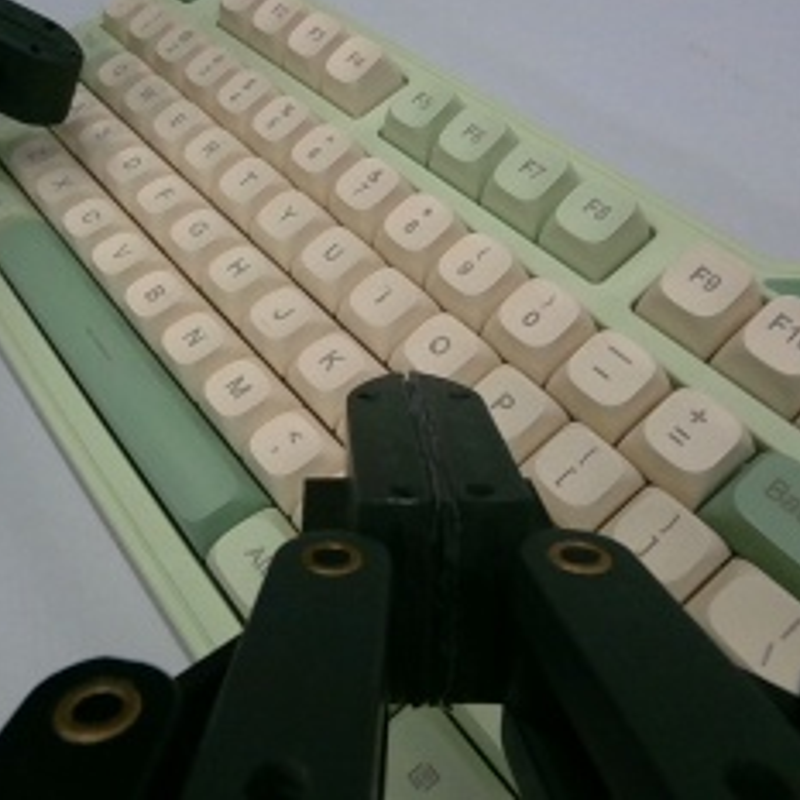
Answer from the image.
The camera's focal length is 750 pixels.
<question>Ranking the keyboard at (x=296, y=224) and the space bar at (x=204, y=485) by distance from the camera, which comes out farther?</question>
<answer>the keyboard</answer>
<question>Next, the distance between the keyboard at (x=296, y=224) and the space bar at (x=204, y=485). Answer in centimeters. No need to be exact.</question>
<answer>7 centimeters</answer>
